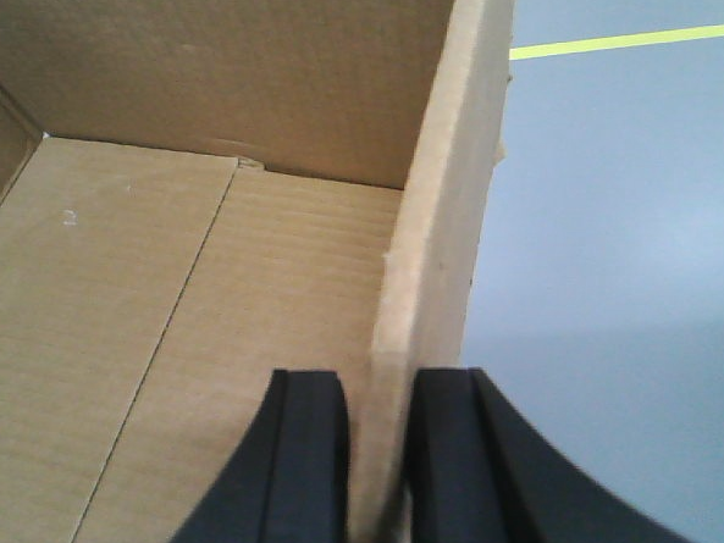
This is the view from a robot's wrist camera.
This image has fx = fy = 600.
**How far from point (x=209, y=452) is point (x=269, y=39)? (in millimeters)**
190 millimeters.

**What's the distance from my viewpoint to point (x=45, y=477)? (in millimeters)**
296 millimeters.

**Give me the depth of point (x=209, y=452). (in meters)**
0.29 meters.

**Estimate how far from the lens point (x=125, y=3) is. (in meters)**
0.26 meters.

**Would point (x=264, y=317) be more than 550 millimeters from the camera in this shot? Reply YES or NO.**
NO.

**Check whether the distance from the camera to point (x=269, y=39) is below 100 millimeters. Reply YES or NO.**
NO.

